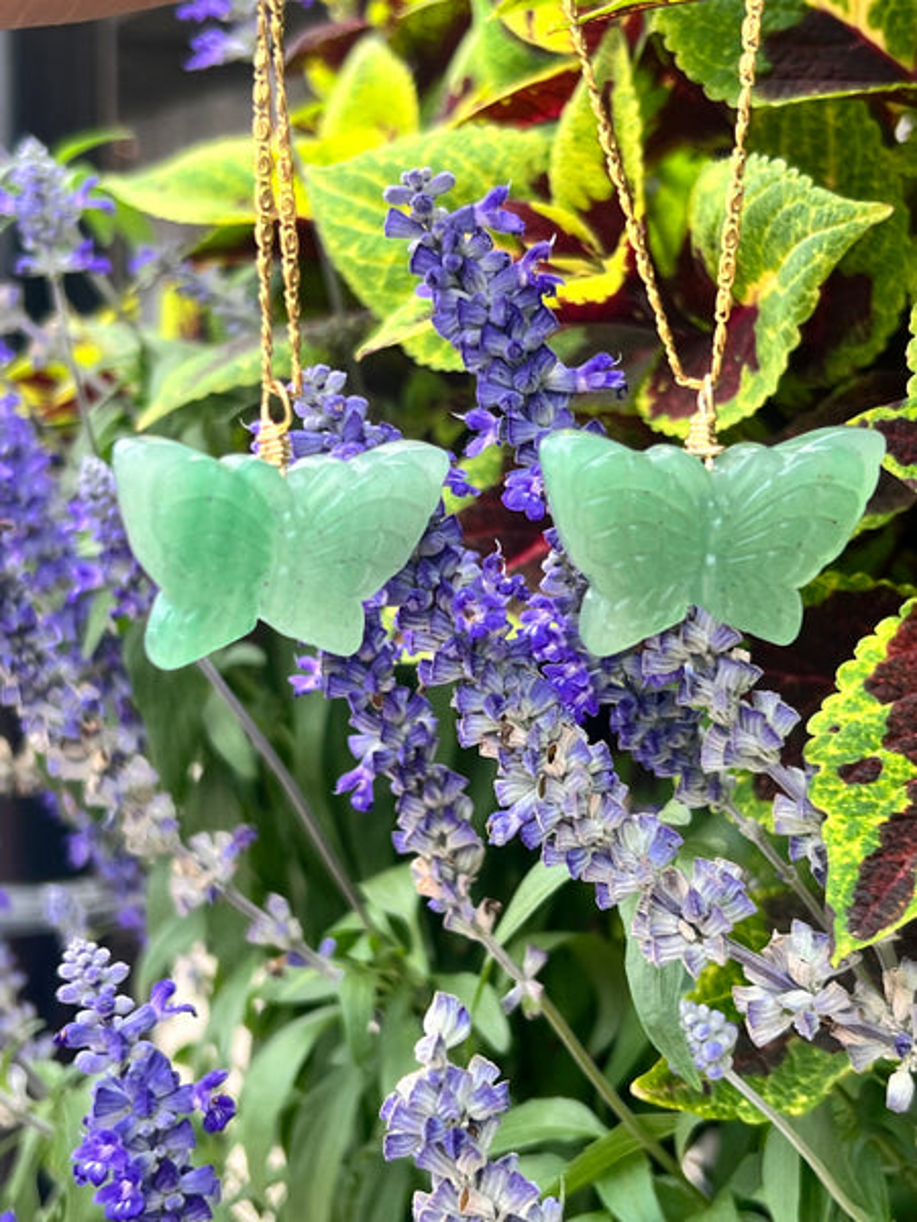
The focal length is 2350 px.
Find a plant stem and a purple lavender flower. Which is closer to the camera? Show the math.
Plant stem: at (288, 791), depth ~ 34.3 cm
Purple lavender flower: at (496, 320), depth ~ 25.8 cm
Depths: 25.8 < 34.3
Closer to the camera: purple lavender flower
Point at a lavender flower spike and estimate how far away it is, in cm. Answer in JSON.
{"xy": [137, 1098], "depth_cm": 27.2}
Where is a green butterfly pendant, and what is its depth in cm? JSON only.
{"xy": [704, 530], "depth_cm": 25.3}
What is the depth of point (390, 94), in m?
0.42
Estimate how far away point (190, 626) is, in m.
0.26
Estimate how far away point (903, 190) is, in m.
0.33
